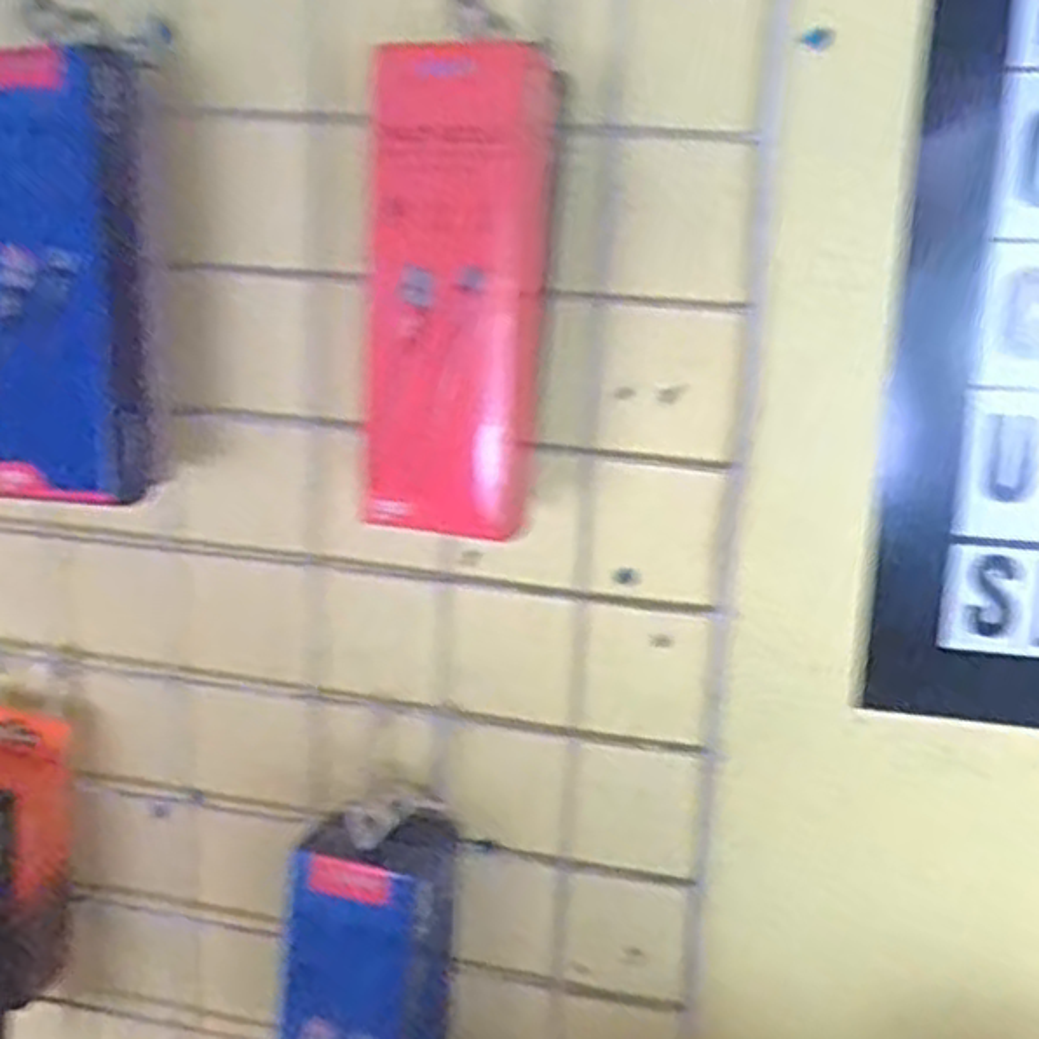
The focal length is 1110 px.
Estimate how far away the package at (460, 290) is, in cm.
36.0
